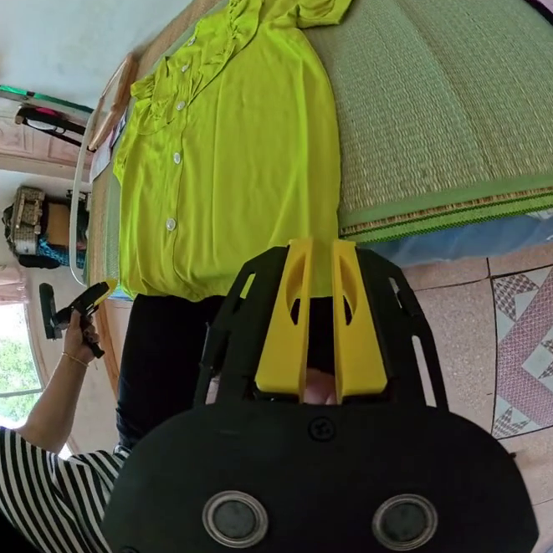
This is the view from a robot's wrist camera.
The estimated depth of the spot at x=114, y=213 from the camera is 68.3cm.
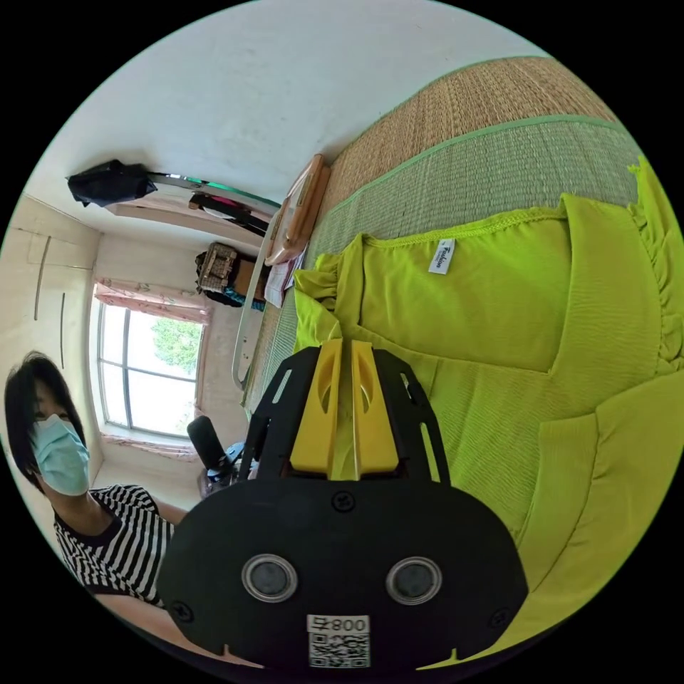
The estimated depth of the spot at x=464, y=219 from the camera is 14.2cm.
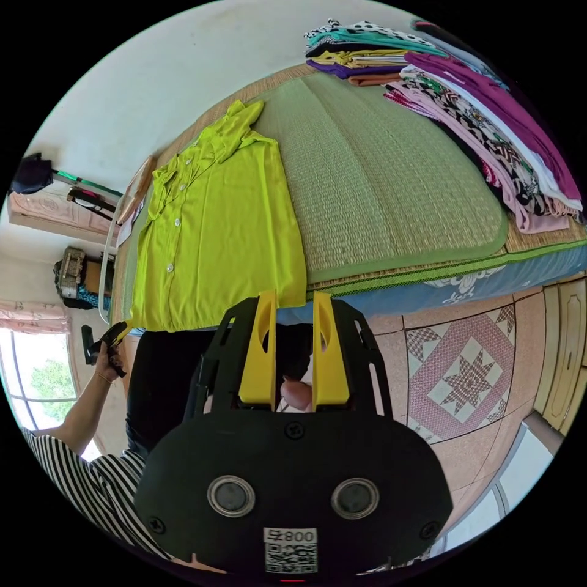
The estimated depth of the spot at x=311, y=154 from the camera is 24.0cm.
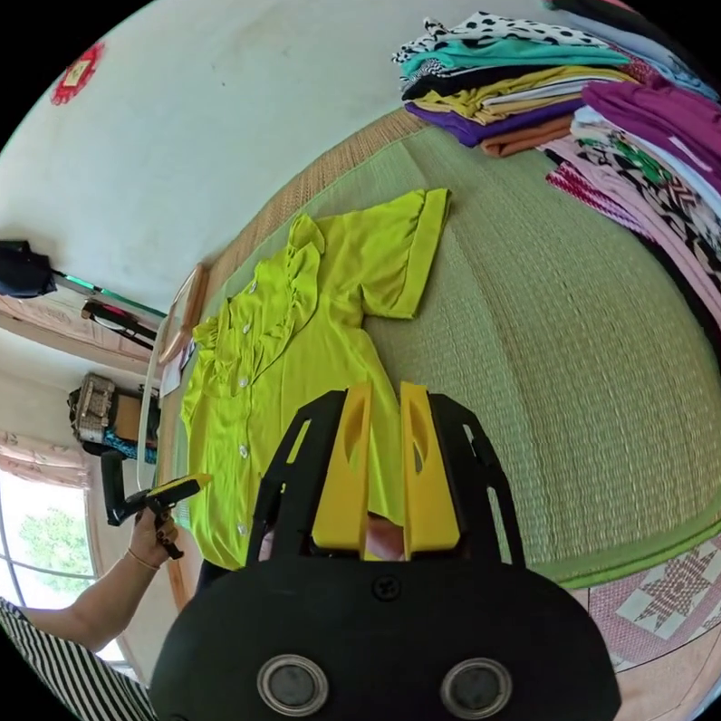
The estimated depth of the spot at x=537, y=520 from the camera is 14.1cm.
